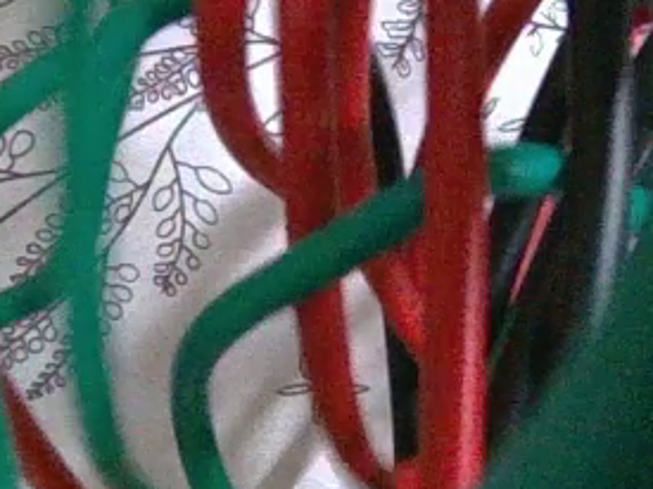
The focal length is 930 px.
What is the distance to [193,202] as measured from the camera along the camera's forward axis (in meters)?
0.113

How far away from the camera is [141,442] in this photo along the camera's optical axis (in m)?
0.106

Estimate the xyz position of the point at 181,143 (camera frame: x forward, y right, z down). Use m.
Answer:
(0.114, -0.017, -0.012)

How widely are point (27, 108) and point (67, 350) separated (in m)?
0.028

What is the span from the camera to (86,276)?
10.8cm

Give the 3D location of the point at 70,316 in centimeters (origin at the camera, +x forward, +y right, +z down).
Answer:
(10.6, -2.8, 0.8)

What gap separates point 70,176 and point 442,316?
0.196 ft

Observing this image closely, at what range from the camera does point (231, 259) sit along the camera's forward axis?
114mm

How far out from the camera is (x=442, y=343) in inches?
2.51

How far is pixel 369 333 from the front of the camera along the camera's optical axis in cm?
11.7

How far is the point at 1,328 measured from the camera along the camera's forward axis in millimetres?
104

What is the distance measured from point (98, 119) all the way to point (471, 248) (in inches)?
2.36

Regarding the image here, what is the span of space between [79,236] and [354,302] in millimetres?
34

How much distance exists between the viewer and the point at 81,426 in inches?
4.12

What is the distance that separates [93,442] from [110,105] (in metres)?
0.038

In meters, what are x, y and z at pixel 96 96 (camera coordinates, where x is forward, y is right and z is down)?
(0.109, -0.027, -0.017)

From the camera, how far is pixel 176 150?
114 millimetres
